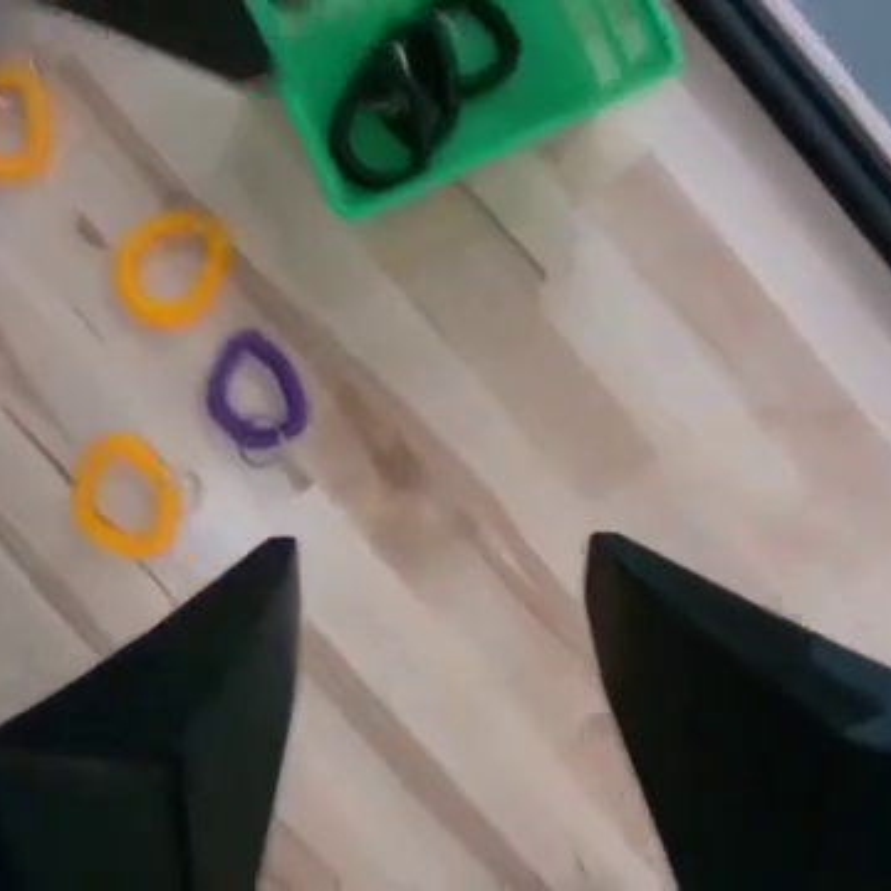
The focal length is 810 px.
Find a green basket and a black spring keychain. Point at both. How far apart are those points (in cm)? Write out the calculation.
Green basket: pixel (597, 40), depth ≈ 35.8 cm
Black spring keychain: pixel (412, 87), depth ≈ 35.1 cm
Difference across the image ≈ 8.7 cm
Depth difference = 35.8 - 35.1 = 0.7 cm
Distance = √(difference across the image² + depth difference²) = √(8.7² + 0.7²) = 8.7 cm
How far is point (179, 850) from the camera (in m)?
0.059
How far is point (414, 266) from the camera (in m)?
0.375
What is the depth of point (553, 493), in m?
0.381
